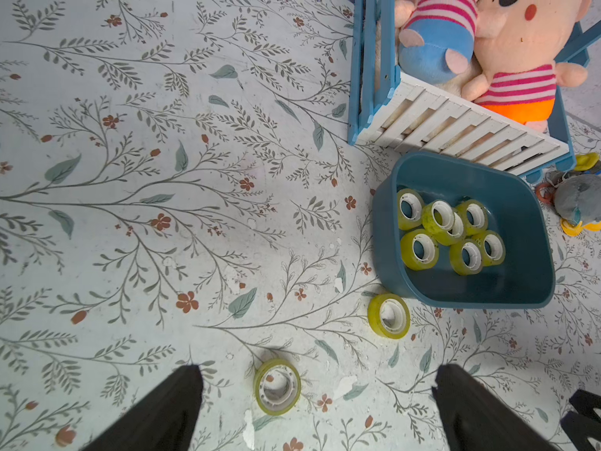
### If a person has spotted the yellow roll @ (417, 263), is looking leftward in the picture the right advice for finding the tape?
yes

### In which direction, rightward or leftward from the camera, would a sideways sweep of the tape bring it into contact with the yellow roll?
rightward

